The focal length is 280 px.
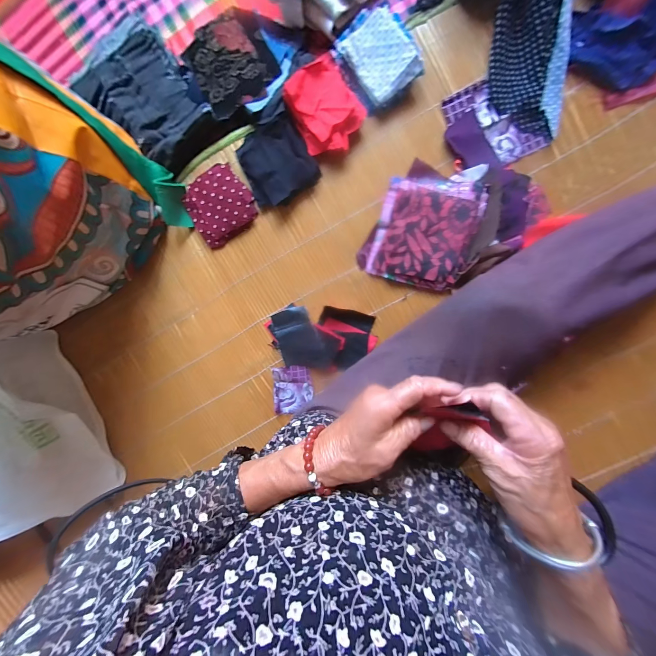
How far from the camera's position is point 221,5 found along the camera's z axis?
375mm

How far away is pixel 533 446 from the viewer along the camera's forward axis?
0.202 m

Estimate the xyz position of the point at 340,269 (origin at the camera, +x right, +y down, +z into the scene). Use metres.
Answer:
(0.016, -0.078, 0.378)

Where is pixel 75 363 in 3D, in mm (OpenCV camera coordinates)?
(-378, 54, 420)

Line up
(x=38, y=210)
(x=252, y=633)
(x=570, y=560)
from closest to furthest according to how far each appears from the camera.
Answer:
(x=252, y=633), (x=570, y=560), (x=38, y=210)

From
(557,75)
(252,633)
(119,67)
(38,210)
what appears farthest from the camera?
(119,67)

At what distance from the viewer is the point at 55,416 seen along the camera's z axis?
1.372 feet

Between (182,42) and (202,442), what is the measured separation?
56.9 cm

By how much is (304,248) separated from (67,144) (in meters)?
0.250

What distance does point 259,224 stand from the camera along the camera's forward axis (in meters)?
0.371

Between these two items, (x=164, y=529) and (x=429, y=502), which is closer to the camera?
(x=164, y=529)

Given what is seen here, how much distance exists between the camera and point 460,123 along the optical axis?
33.9 cm

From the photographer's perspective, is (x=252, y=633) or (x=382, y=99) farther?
(x=382, y=99)

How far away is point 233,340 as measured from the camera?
0.412 metres

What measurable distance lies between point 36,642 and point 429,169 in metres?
0.490

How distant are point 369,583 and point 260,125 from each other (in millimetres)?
453

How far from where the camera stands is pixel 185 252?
0.397 metres

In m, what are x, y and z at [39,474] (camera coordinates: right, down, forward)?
(-0.427, 0.217, 0.414)

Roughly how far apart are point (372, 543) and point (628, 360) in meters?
0.401

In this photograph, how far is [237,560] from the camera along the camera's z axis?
0.582ft

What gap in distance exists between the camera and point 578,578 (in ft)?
0.628

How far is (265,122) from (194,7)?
22.0cm

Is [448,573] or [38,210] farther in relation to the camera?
[38,210]
